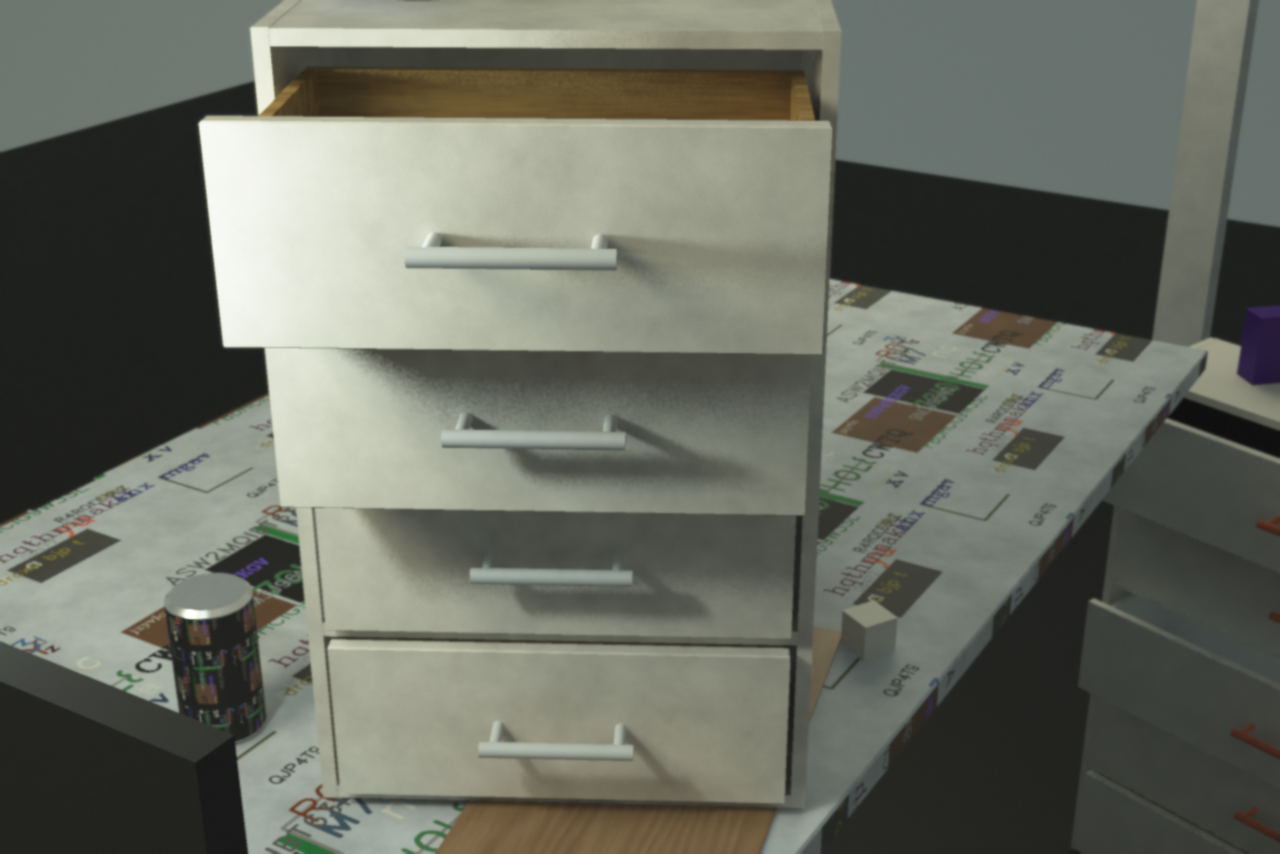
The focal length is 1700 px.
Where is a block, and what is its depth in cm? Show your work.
Position in the image: (868, 630)
Opposite edges: (869, 602), (869, 659)
Apparent size = 659 - 602 = 57 px
Physical size ~ 4.8 cm
Distance from the camera = focal length * physical size / apparent size = 1700 * 4.8 / 57 = 143.2 cm
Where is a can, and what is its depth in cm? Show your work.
Position in the image: (216, 653)
Opposite edges: (172, 664), (259, 654)
Apparent size = sqrt((259 - 172)**2 + (664 - 654)**2) = 88 px
Physical size ~ 6.5 cm
Distance from the camera = focal length * physical size / apparent size = 1700 * 6.5 / 88 = 125.6 cm
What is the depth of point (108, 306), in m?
4.666
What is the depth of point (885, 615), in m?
1.437
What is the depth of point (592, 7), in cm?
108.5
